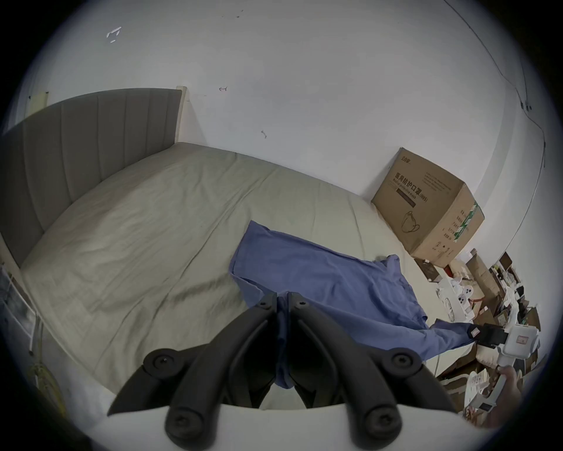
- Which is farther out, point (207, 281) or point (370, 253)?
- point (370, 253)
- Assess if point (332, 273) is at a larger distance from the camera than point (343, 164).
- no
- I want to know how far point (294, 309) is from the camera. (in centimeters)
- The camera is 8.4 cm from point (294, 309).
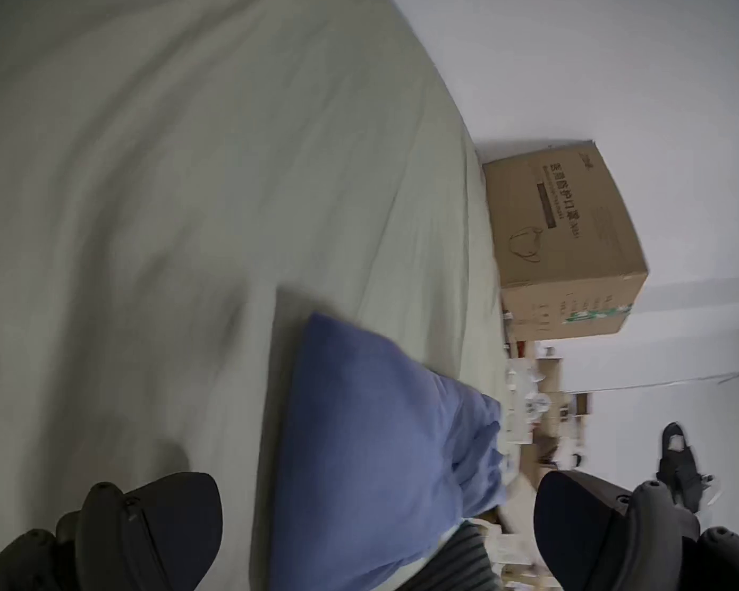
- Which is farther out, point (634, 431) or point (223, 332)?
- point (634, 431)
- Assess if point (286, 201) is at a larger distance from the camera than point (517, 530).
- no
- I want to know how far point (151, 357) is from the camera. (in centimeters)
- The camera is 8.2 cm from point (151, 357).
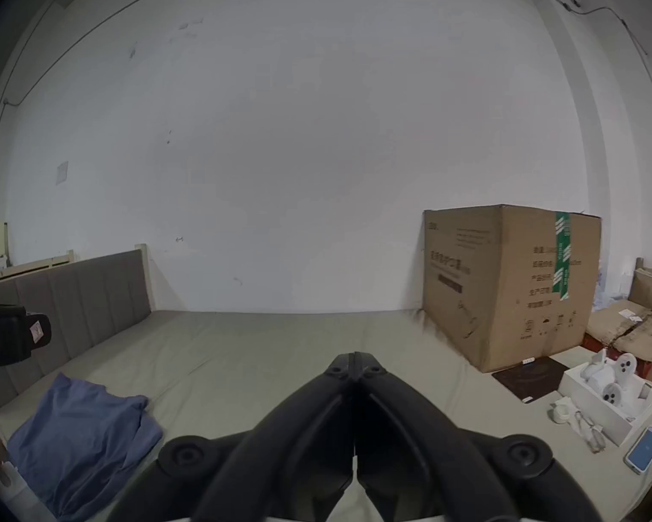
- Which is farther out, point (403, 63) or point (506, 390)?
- point (403, 63)
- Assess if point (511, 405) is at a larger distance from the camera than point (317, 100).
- no
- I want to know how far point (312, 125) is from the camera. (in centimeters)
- The camera is 105.1 cm from point (312, 125).
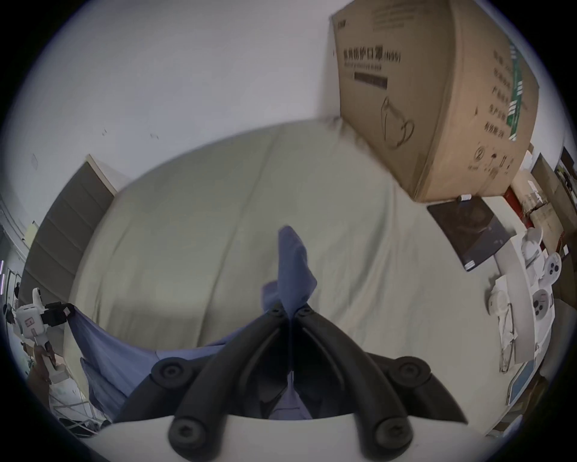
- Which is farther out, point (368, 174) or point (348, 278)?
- point (368, 174)
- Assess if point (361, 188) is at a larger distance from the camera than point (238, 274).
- yes
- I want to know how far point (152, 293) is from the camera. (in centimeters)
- The camera is 27.3 cm from point (152, 293).
